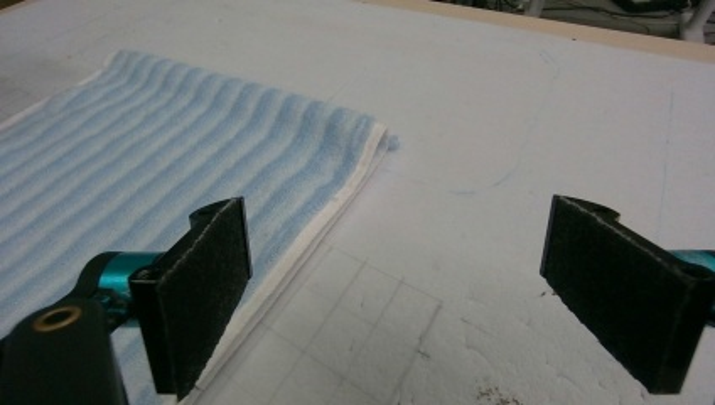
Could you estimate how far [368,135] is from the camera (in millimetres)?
228

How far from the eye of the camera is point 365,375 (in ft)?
0.463

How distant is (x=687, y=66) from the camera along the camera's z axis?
256 millimetres

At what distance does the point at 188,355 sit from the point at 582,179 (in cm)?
20.3

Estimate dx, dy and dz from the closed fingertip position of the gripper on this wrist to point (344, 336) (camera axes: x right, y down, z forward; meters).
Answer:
(-0.014, 0.049, 0.039)

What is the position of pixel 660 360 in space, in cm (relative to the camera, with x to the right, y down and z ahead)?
(5.3, 2.8, 6.4)

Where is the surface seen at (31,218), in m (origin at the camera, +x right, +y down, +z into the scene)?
(-0.188, 0.010, 0.210)

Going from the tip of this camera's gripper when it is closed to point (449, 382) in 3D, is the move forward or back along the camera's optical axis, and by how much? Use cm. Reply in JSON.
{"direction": "forward", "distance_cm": 2.5}

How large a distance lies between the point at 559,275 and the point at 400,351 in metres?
0.076

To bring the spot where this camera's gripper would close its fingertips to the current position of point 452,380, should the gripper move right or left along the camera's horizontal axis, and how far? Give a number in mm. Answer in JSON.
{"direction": "right", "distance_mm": 27}

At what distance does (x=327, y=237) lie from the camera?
7.29 inches

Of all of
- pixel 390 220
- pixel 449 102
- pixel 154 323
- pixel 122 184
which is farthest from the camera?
pixel 449 102

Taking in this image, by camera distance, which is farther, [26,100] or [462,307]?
[26,100]

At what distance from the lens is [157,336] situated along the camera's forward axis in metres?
0.064

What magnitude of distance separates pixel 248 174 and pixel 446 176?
11.5 cm

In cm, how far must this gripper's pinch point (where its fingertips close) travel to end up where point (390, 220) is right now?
7.7

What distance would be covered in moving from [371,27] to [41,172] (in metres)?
0.278

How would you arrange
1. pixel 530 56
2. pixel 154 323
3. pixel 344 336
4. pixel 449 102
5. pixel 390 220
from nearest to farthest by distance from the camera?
pixel 154 323, pixel 344 336, pixel 390 220, pixel 449 102, pixel 530 56

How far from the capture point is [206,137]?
9.71 inches

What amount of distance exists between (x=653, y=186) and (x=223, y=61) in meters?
0.318

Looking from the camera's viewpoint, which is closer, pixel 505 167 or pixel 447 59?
pixel 505 167

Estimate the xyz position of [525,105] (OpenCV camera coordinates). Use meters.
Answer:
(0.111, -0.064, 0.242)

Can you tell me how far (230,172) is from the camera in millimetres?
221

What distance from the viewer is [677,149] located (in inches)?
8.09

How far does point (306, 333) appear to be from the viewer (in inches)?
6.05

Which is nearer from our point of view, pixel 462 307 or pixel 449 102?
pixel 462 307

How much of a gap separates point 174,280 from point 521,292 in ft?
0.461
